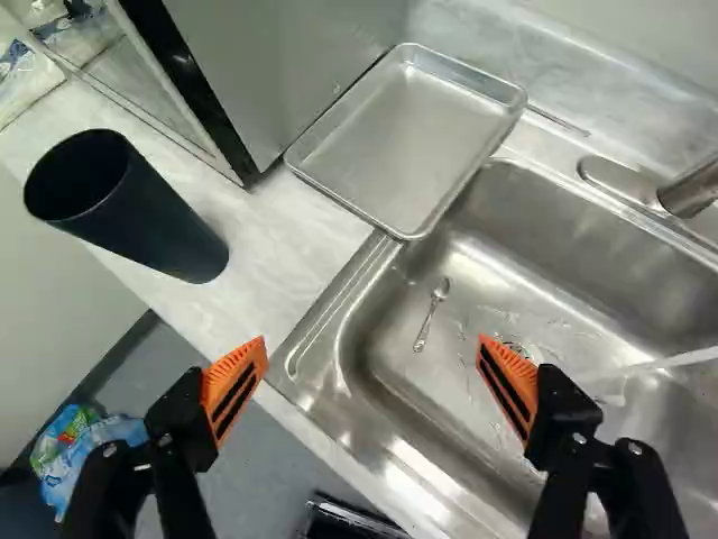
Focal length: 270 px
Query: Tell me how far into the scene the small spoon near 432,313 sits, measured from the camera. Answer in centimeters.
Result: around 54.1 centimetres
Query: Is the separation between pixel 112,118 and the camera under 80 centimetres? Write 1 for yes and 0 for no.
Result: 1
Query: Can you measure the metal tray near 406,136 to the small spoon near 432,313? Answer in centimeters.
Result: around 32.5 centimetres
